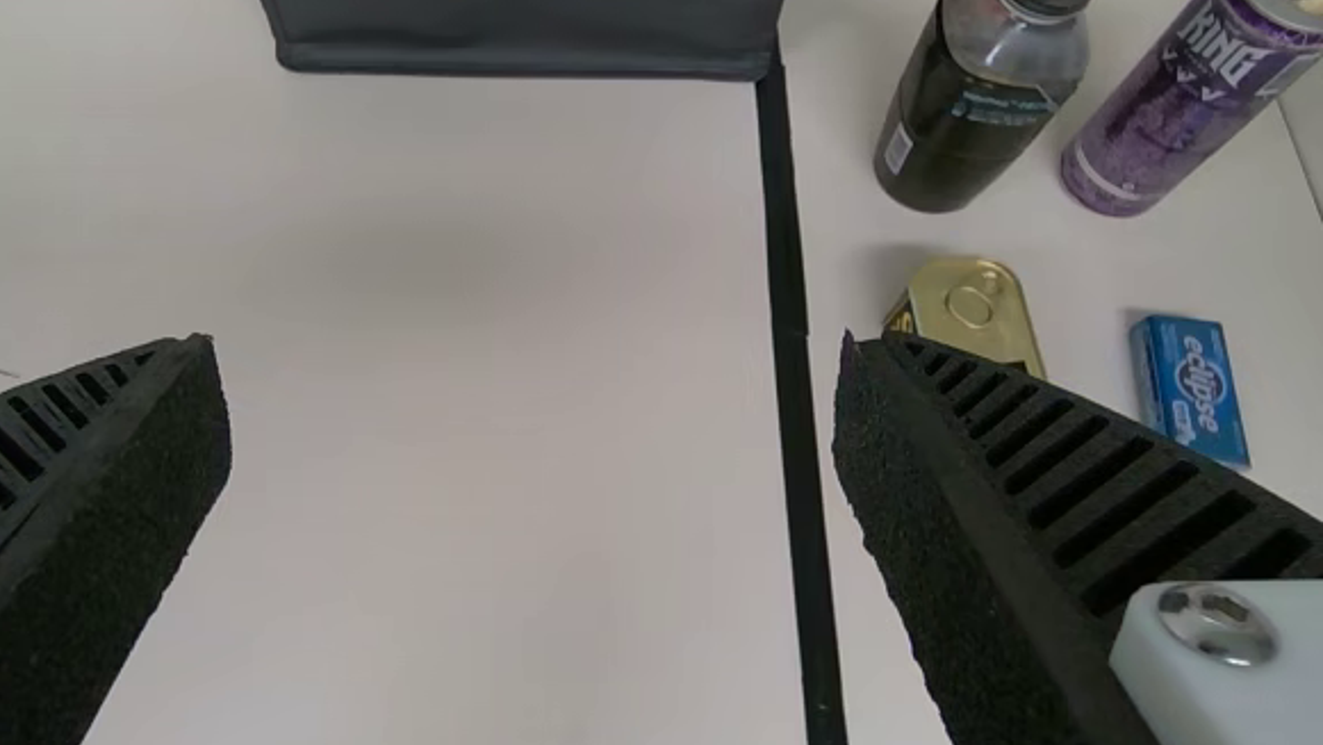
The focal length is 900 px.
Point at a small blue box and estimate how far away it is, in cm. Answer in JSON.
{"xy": [1189, 388], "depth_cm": 44.2}
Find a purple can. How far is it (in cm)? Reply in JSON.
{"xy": [1198, 76], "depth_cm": 40.4}
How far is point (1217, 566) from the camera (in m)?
0.071
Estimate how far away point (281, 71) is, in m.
0.539
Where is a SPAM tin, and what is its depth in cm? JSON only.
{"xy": [971, 310], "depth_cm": 43.0}
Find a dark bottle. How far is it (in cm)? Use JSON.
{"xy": [984, 67], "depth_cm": 39.9}
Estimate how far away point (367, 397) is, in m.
0.455
